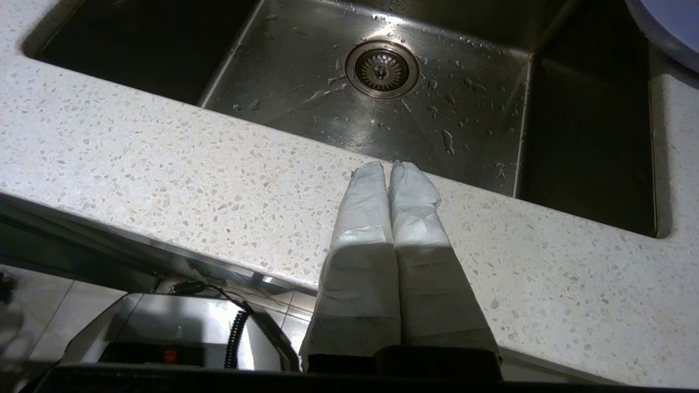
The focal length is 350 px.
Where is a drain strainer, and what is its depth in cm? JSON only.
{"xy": [382, 67], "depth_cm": 58.4}
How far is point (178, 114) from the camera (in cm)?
25.4
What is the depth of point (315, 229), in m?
0.227
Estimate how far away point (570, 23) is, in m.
0.514
